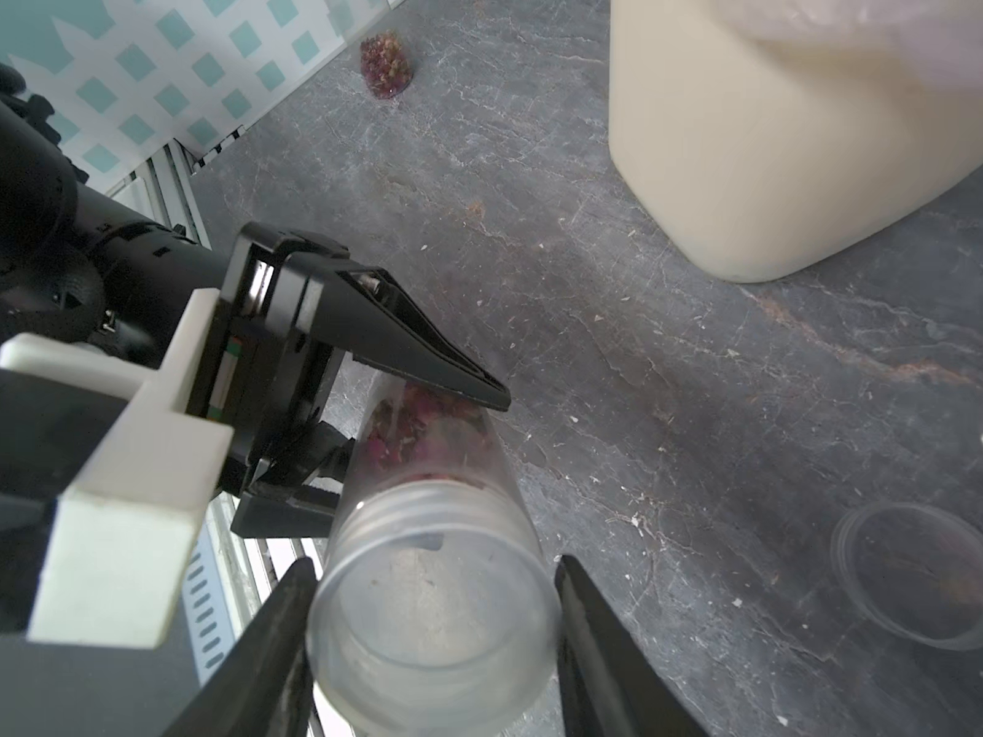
Input: In this image, how far are the gripper's fingertips from the lid @ (x=433, y=618)? Measure in centimeters. Answer in a sentence.
Output: It's 1.0 centimetres.
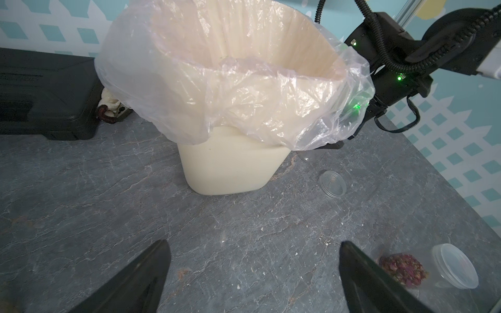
Input: In this image, how far are the gripper's fingertips from the reddish dried flower tea @ (x=404, y=268)? Measure in centimeters. Answer in a sentence.
Output: It's 37.7 centimetres.
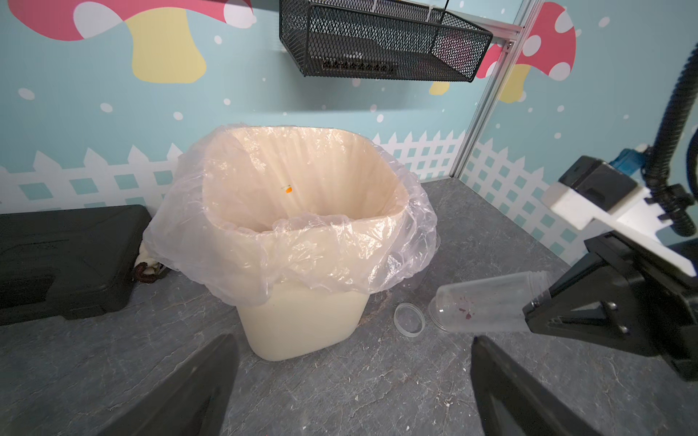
Input: In this image, how far are the gripper's fingertips from the cream plastic waste bin @ (x=301, y=324)? Measure in centimeters. Answer in a sentence.
Output: It's 21.6 centimetres.
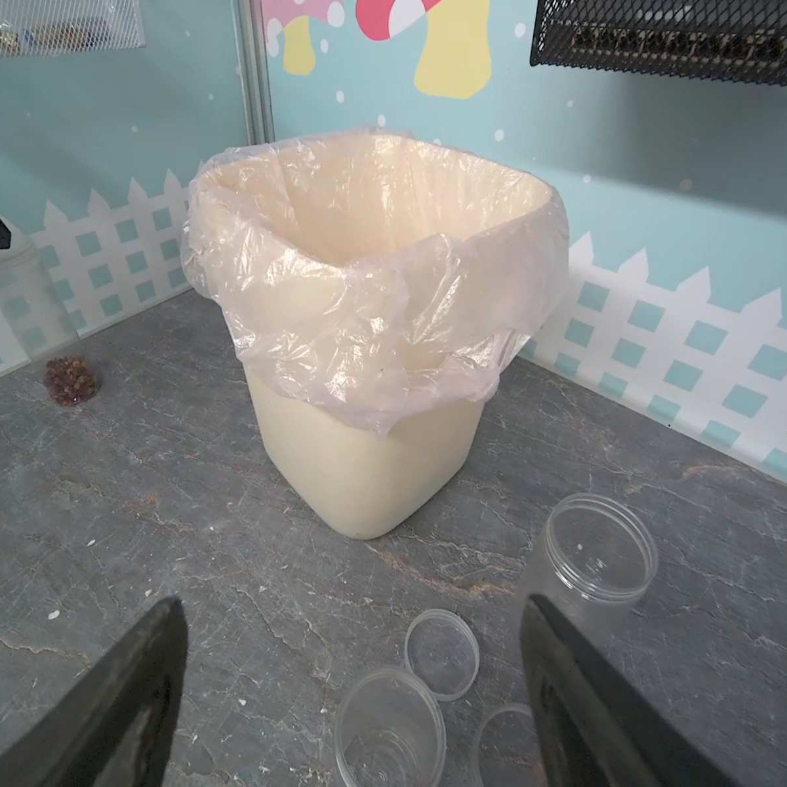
Input: In this image, how far are the gripper's fingertips from the cream plastic waste bin @ (x=369, y=477)? Measure in centimeters. Answer in a sentence.
Output: It's 23.6 centimetres.
